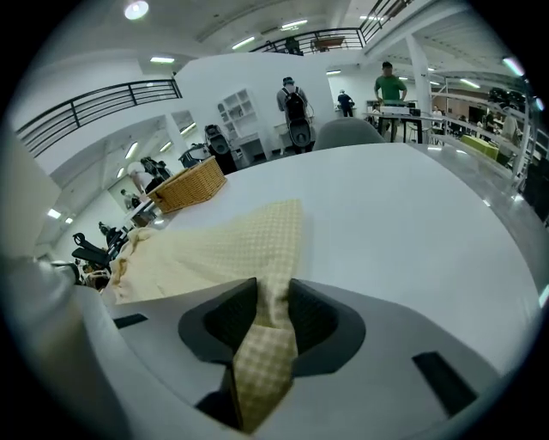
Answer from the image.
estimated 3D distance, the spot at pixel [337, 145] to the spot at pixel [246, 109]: 133.8 inches.
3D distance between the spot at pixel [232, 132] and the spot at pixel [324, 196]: 156.0 inches.
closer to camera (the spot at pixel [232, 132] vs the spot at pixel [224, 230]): The spot at pixel [224, 230].
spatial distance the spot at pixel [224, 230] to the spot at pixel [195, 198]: 8.9 inches.
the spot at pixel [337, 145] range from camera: 20.8 inches.
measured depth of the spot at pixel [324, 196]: 7.8 inches.
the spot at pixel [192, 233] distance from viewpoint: 8.9 inches.
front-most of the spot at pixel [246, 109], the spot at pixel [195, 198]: The spot at pixel [195, 198].
